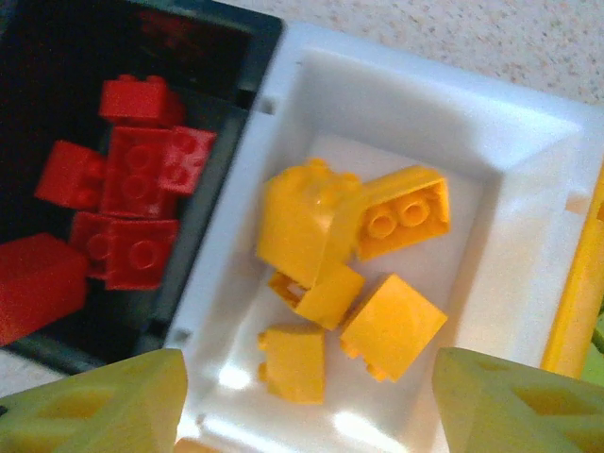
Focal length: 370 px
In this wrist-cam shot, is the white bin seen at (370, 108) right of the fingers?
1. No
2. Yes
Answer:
2
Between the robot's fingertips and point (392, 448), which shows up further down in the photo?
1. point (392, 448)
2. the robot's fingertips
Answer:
1
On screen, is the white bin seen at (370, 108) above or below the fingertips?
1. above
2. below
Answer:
1
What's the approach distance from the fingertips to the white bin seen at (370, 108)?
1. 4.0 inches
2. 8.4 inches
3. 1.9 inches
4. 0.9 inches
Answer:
1
